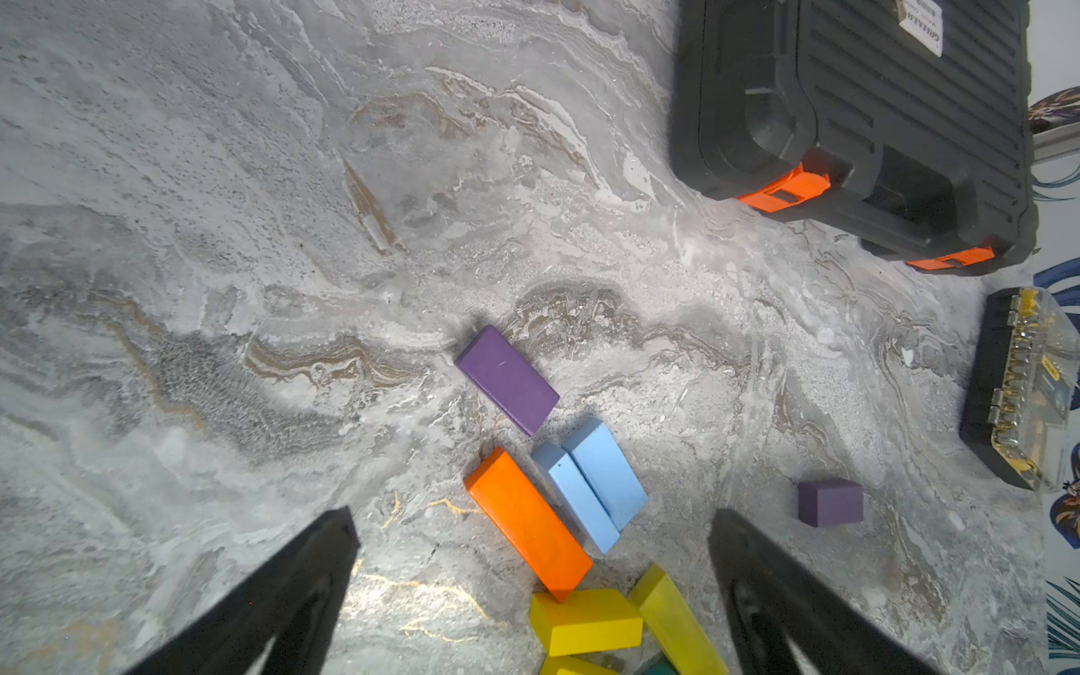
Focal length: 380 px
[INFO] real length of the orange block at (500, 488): 9.1 centimeters
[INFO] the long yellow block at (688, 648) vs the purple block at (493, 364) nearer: the purple block
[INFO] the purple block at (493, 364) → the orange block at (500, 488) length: 6.5 centimeters
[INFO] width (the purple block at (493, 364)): 2.9 centimeters
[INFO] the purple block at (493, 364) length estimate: 6.1 centimeters
